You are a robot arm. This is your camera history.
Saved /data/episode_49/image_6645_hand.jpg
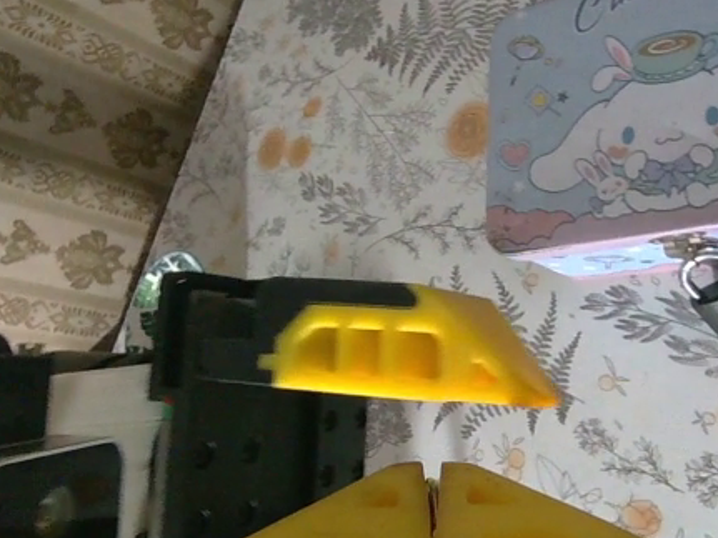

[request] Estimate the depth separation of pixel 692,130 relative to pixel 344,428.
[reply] about 5.2 centimeters
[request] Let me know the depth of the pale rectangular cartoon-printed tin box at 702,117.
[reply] about 24.5 centimeters
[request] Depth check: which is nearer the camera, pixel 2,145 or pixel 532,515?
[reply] pixel 532,515
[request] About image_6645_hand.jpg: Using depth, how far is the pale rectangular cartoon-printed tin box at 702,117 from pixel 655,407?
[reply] about 14.2 centimeters
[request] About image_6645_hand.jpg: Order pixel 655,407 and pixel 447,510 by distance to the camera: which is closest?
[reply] pixel 447,510
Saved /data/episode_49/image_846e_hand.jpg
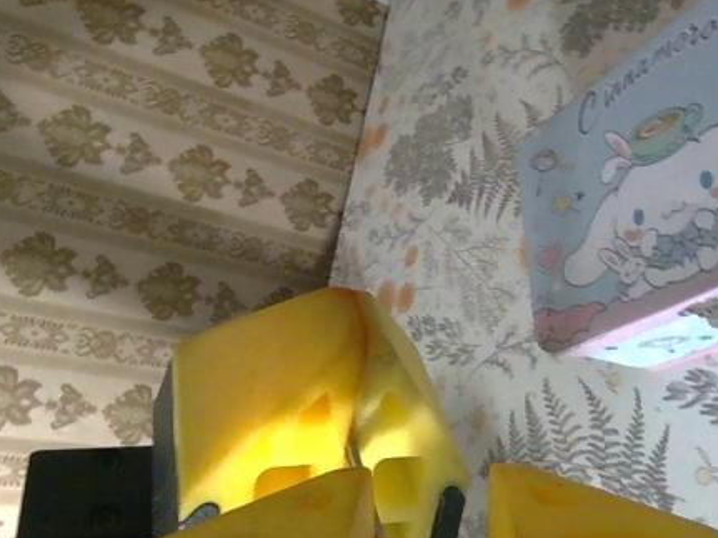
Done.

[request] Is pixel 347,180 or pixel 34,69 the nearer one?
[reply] pixel 34,69
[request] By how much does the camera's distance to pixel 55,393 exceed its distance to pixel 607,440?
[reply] about 37.2 centimeters
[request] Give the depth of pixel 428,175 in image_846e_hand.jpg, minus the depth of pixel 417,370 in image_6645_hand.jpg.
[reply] 46.7 centimeters
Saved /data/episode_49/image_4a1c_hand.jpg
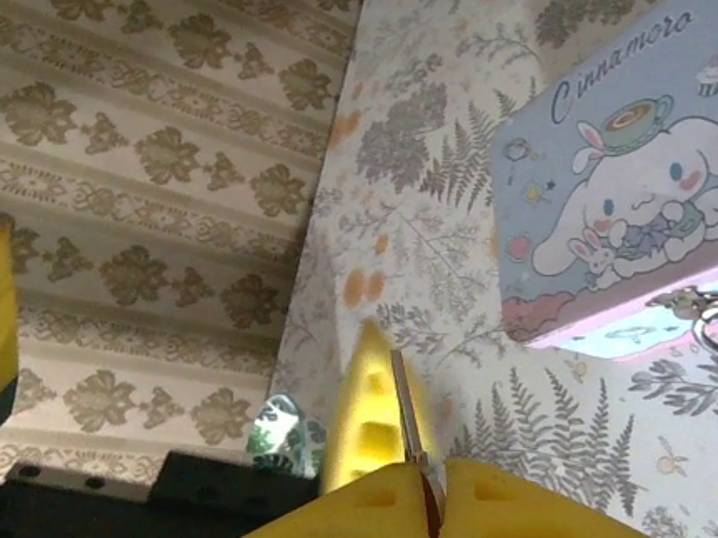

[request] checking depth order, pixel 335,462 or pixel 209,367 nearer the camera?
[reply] pixel 335,462
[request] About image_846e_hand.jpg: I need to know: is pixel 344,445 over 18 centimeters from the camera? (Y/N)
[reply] N
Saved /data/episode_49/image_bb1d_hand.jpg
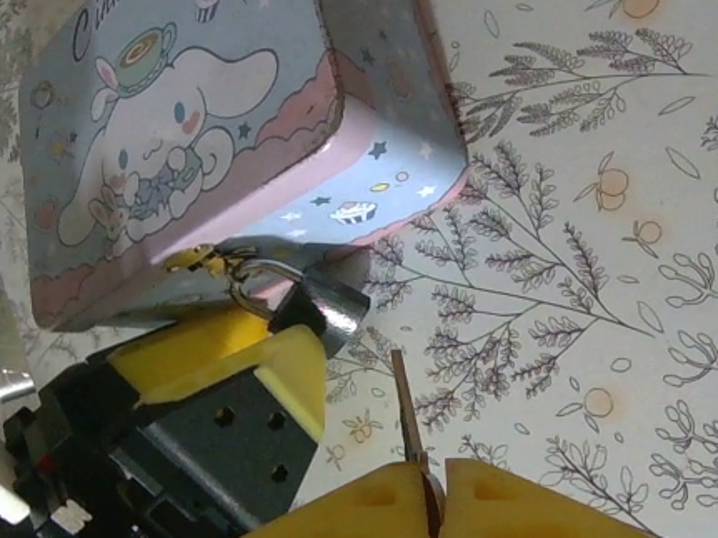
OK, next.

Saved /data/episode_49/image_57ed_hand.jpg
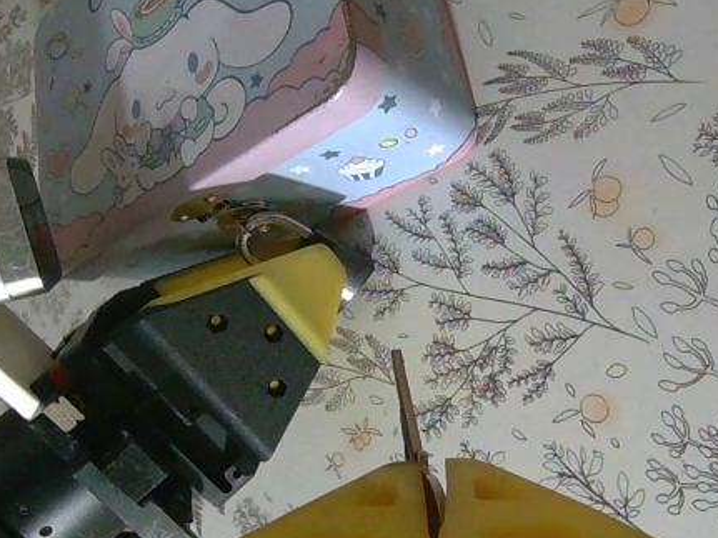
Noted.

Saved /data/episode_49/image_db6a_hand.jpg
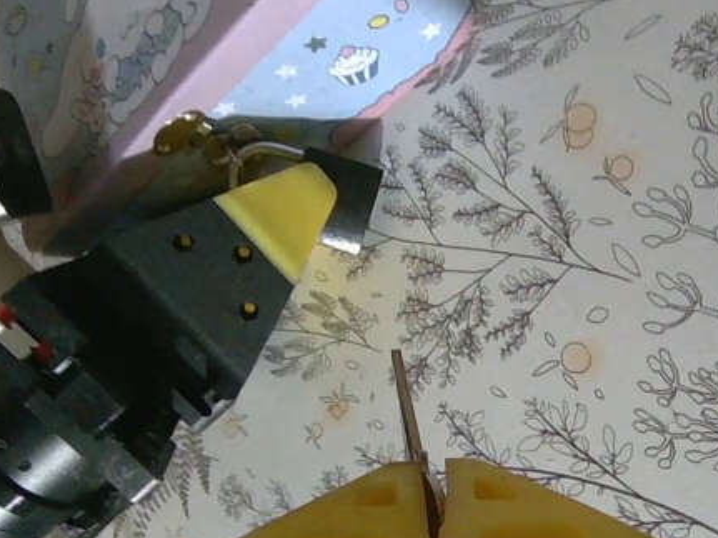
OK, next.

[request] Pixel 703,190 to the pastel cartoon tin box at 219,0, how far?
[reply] about 14.0 centimeters
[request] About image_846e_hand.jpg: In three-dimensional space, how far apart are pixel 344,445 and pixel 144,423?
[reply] about 71.3 centimeters
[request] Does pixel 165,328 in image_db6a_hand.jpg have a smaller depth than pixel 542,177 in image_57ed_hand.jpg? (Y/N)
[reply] Y
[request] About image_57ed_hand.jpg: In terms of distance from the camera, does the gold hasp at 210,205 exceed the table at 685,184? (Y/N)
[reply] Y
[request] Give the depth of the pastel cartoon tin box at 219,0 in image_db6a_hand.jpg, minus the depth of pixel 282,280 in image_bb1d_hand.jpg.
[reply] -9.6 centimeters
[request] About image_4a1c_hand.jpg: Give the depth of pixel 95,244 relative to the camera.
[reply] about 74.0 centimeters
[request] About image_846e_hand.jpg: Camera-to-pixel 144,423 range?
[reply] about 76.2 centimeters
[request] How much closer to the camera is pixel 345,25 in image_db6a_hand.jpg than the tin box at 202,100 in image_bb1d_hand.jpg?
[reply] 3.1 centimeters
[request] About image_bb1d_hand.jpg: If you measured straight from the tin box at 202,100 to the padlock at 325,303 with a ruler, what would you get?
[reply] about 8.3 centimeters
